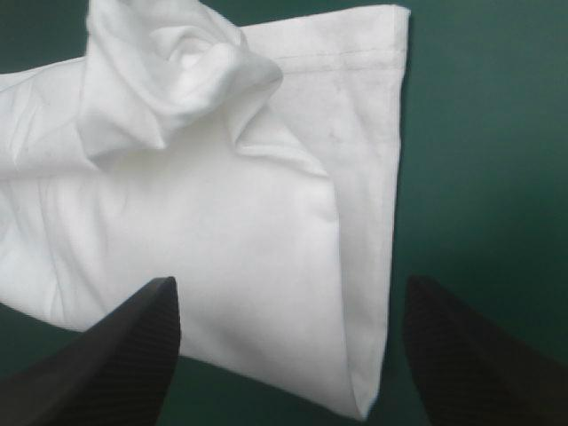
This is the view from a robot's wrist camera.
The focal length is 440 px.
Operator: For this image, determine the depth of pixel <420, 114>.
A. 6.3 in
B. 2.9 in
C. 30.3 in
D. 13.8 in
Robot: A.
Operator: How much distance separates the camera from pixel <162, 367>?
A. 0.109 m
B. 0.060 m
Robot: A.
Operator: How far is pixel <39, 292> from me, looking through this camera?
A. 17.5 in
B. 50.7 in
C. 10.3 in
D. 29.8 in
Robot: C.
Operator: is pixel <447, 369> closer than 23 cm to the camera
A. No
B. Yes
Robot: B.
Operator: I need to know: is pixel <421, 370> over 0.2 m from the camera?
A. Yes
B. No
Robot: B.
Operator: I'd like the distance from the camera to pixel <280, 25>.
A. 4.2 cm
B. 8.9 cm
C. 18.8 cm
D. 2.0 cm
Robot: C.
